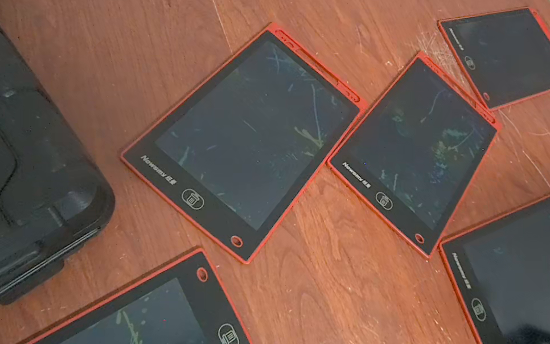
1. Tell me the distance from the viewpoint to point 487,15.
54.0 cm.
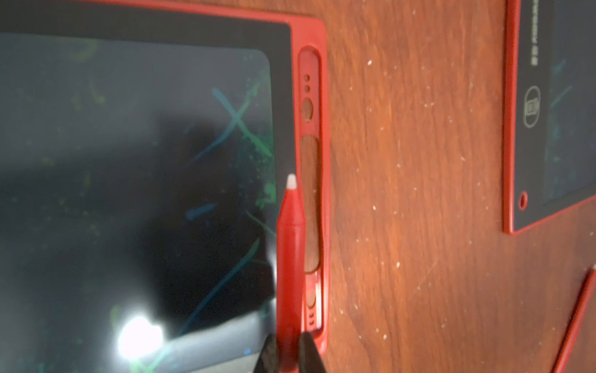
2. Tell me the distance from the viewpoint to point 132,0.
8.2 cm.
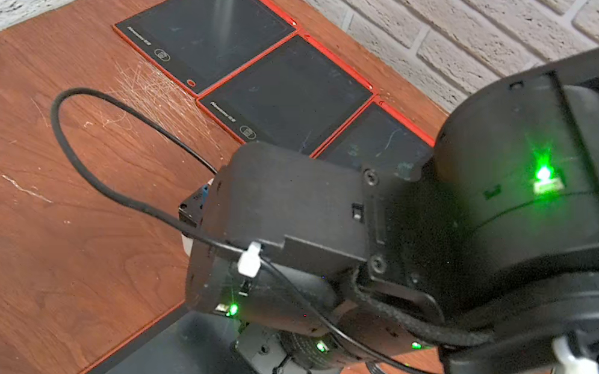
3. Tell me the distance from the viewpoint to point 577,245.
12.1 cm.
